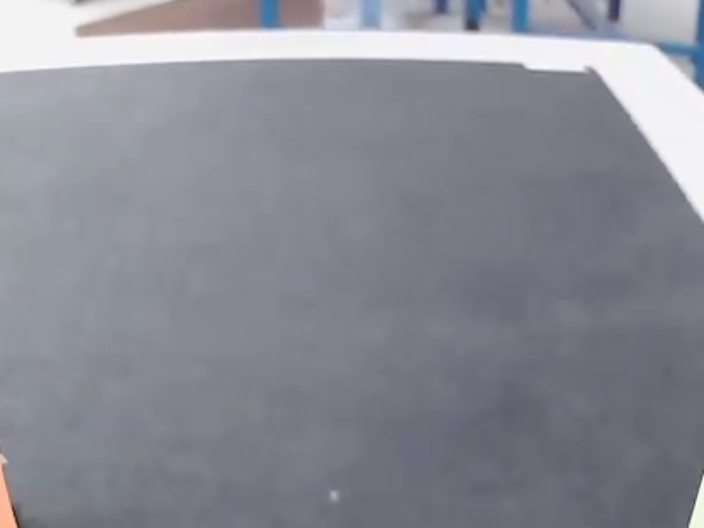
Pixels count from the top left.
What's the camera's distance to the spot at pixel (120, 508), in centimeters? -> Its depth is about 37.0 cm.
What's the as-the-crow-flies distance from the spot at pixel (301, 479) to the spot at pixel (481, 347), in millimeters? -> Approximately 135 mm.
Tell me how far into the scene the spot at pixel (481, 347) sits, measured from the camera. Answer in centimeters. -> The depth is 48.1 cm.
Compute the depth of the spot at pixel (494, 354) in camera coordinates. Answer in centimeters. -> Close to 47.5 cm.
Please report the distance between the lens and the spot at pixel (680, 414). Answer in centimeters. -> Depth: 43.0 cm.
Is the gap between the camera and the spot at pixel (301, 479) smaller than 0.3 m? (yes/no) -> no
